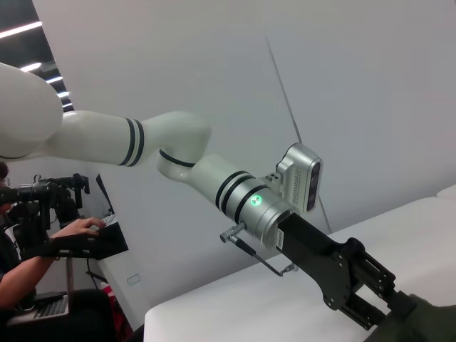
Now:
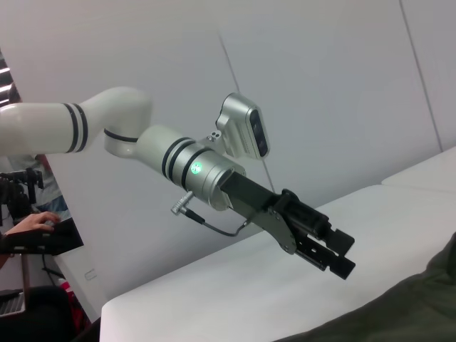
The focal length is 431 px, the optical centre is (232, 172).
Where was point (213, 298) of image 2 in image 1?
[258, 311]
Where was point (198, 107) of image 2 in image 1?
[243, 115]
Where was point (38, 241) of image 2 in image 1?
[83, 245]
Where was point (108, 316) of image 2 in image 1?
[151, 324]
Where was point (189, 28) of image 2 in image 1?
[237, 35]
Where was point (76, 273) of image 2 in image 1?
[119, 278]
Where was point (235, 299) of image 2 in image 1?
[281, 313]
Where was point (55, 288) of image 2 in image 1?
[97, 292]
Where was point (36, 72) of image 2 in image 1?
[87, 80]
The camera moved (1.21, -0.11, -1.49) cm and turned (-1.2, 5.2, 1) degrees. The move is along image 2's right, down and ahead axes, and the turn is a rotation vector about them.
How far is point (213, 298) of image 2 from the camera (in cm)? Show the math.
Match in image 1: (258, 311)
Lens distortion: small
Corrected for the turn = (258, 311) rotated by (1.2, -5.2, -1) degrees = (221, 301)
Parallax in x = 221 - 213 = 8 px, too small to triangulate
Estimated depth ≈ 63.2 cm
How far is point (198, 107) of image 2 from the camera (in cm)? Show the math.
Match in image 1: (243, 115)
Lens distortion: small
Corrected for the turn = (243, 115) rotated by (1.2, -5.2, -1) degrees = (203, 106)
Parallax in x = 203 - 198 = 5 px, too small to triangulate
Estimated depth ≈ 88.8 cm
